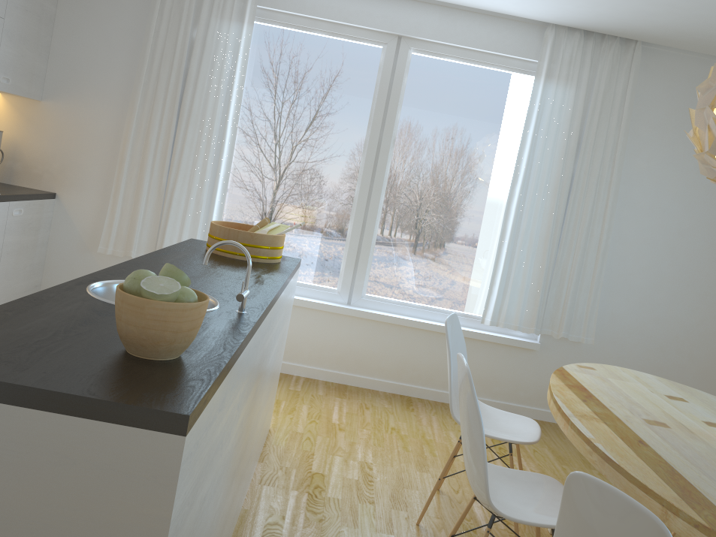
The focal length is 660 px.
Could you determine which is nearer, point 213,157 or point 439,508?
point 439,508

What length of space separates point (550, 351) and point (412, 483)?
5.88 feet

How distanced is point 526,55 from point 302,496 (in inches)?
125

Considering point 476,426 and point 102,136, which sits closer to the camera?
point 476,426

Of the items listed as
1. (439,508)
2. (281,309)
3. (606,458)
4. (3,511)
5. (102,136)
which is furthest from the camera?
(102,136)

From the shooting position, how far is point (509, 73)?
456 cm

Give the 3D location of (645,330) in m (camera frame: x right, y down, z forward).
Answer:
(2.03, 0.44, 4.71)

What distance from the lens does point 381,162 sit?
461cm

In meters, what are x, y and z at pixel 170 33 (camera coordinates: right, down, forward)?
(-1.26, -1.58, 4.38)

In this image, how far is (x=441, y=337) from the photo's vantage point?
4.71m

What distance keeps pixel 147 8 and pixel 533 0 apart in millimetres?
2545

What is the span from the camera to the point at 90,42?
444 centimetres

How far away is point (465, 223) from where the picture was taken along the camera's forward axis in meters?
4.70

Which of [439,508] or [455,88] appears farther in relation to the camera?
[455,88]

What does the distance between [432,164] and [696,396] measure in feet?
7.44

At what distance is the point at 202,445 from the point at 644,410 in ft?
6.48

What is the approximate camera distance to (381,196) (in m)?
4.66

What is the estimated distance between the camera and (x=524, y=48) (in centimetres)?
445

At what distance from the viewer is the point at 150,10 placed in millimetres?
4351

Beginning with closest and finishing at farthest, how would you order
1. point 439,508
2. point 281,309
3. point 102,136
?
point 281,309
point 439,508
point 102,136

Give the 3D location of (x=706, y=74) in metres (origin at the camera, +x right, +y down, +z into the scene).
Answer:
(2.41, -1.34, 4.47)

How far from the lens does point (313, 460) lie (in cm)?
342

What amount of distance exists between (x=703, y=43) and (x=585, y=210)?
4.24ft
